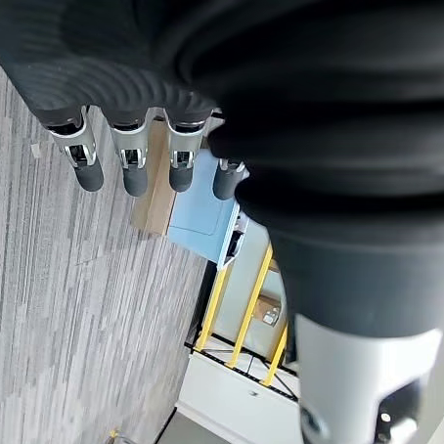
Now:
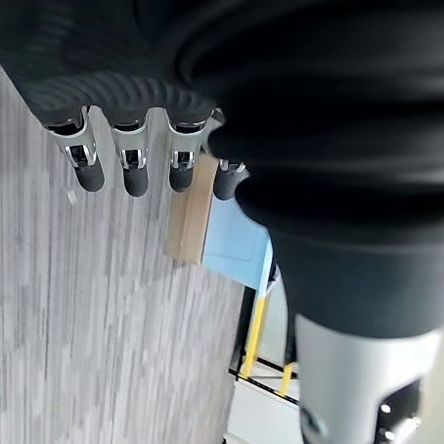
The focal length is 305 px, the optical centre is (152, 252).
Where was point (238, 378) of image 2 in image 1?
[192, 351]
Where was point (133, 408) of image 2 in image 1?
[88, 371]
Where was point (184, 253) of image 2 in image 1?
[150, 225]
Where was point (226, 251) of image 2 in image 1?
[190, 225]
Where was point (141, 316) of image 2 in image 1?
[102, 283]
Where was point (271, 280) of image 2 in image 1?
[230, 255]
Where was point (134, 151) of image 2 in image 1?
on the gripper
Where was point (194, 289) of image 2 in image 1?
[157, 263]
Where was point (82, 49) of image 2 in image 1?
on the gripper
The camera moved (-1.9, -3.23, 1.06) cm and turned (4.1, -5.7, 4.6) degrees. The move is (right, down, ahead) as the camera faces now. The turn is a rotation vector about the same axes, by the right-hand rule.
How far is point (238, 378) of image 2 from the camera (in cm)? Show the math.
Match in image 1: (192, 351)
Lens distortion: small
With the camera's turn undone = (192, 351) rotated by (-4.1, 5.7, -4.6) degrees = (234, 373)
Parallax in y = 373 − 378 = -5 px, too small to triangulate
Depth ≈ 275.3 cm
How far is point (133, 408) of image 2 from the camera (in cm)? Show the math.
Match in image 1: (88, 371)
Lens distortion: small
With the camera's turn undone = (88, 371) rotated by (-4.1, 5.7, -4.6) degrees = (128, 399)
Parallax in y = 399 − 408 = -9 px, too small to triangulate
Depth ≈ 132.4 cm
